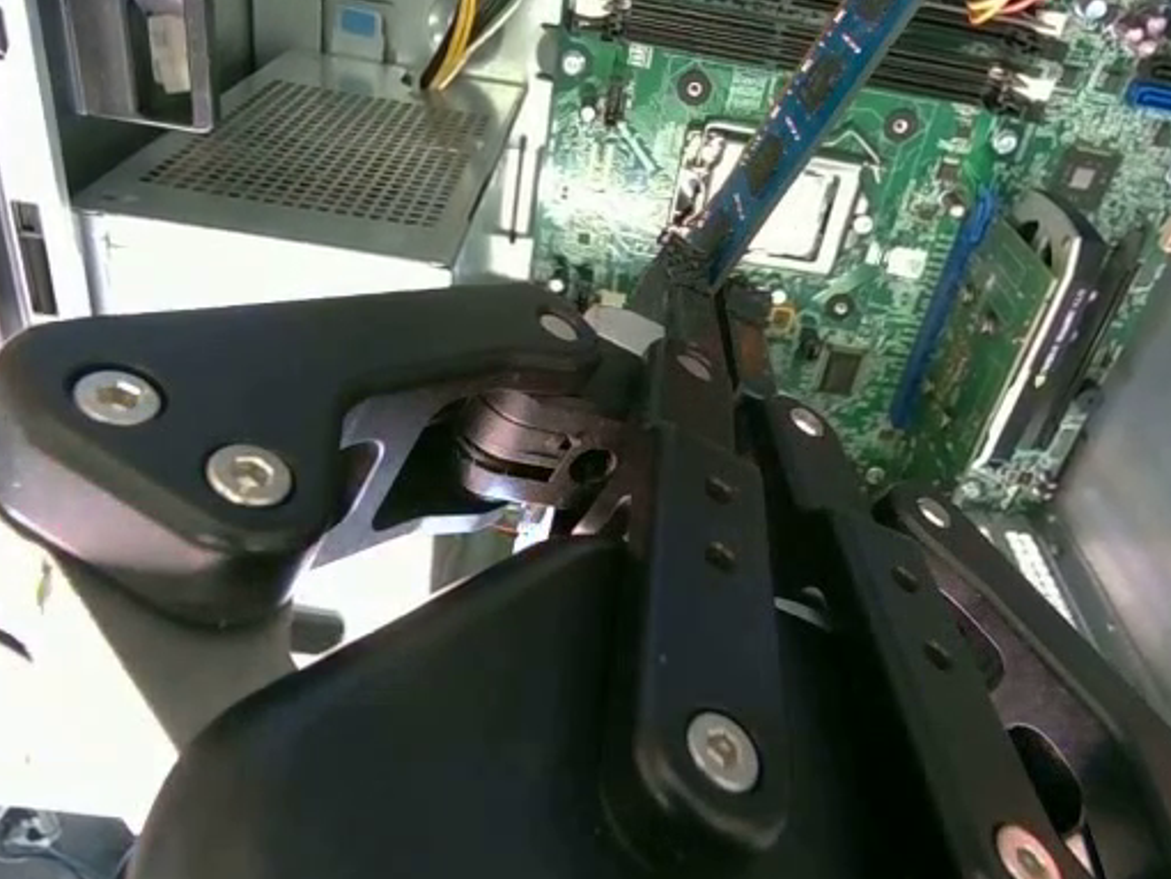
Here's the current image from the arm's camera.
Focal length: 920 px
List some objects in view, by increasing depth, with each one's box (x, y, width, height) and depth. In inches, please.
- perforated metal drive cage: [76, 53, 445, 213], 9.7 in
- black RAM slot: [613, 9, 400, 101], 12.2 in

